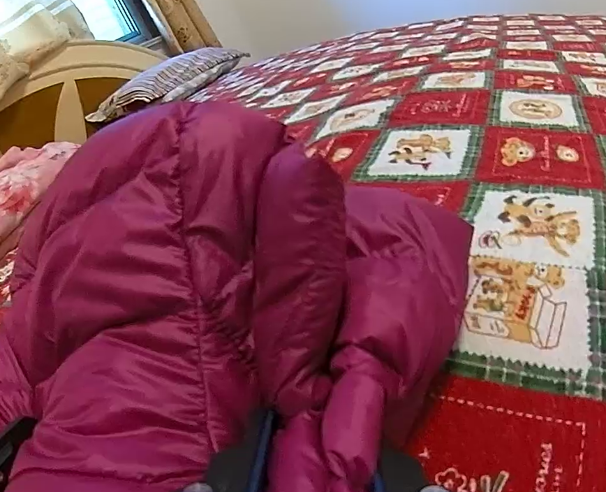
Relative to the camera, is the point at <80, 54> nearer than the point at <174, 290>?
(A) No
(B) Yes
A
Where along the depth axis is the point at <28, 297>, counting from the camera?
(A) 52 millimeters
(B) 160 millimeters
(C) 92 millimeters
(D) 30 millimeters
B
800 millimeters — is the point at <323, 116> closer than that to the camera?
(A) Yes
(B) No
A
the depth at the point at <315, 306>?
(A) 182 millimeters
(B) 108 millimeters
B
